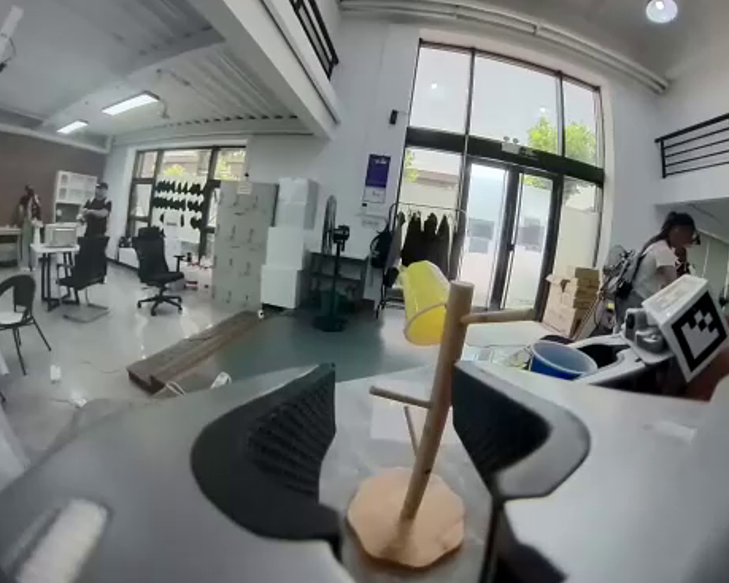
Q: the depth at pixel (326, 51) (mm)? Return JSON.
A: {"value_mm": 2314}
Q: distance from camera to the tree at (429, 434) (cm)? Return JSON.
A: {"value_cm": 22.8}
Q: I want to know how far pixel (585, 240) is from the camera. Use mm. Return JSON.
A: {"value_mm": 2936}
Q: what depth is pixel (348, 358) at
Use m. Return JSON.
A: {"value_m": 2.127}
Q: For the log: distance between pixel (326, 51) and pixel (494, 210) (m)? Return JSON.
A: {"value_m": 3.446}
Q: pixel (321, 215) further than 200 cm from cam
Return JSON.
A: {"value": true}
